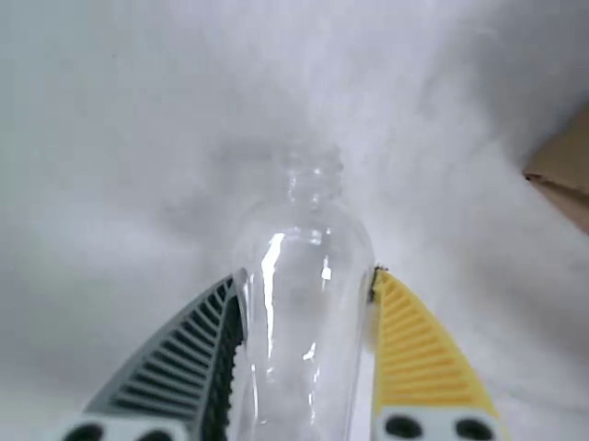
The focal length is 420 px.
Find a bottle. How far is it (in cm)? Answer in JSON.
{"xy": [306, 252], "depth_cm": 12.1}
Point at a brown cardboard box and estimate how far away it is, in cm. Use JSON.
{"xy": [557, 170], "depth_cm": 11.1}
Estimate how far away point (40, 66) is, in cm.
10.6
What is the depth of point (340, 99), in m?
0.110
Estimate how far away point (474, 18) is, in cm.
10.2
